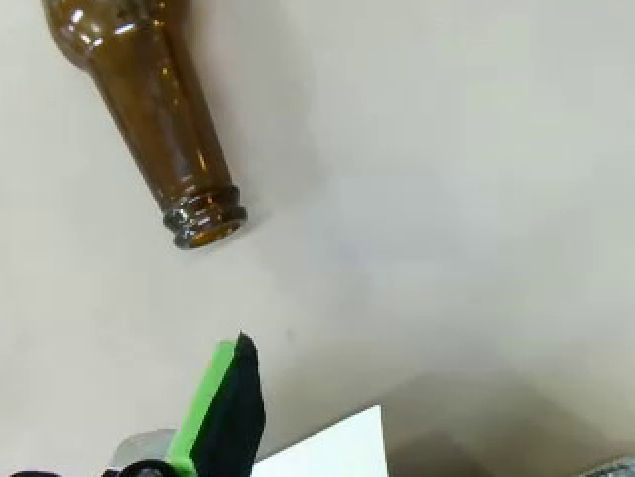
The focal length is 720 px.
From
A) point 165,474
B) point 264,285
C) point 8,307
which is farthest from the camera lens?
point 8,307

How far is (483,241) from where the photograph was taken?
238 mm

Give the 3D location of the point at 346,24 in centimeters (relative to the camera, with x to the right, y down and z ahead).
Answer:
(1.0, -7.7, 25.2)

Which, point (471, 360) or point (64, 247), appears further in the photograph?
point (64, 247)

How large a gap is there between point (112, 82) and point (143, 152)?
2.6cm

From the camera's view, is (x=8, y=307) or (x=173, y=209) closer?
(x=173, y=209)

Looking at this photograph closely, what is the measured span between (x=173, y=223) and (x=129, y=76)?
0.051 meters

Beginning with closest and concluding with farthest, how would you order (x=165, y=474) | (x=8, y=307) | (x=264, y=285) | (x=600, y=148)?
(x=165, y=474) → (x=600, y=148) → (x=264, y=285) → (x=8, y=307)

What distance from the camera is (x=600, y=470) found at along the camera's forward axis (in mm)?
222

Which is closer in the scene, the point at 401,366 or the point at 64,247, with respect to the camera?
the point at 401,366

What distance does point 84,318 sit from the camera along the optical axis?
279 millimetres

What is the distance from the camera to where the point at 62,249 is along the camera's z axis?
0.283 metres

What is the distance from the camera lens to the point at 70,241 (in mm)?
282

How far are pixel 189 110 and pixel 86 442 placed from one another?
14.4 cm

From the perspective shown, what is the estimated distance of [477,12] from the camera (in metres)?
0.239

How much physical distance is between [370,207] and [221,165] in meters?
0.053

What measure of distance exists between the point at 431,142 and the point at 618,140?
0.064m

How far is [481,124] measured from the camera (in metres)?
0.238

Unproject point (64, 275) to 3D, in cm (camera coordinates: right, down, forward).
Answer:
(-10.4, 1.6, 28.2)

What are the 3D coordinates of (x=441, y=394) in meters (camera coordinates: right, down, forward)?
(0.042, 0.054, 0.241)

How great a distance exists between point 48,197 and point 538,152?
0.636 ft

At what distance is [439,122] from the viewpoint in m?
0.242

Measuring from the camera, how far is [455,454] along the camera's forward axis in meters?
0.239
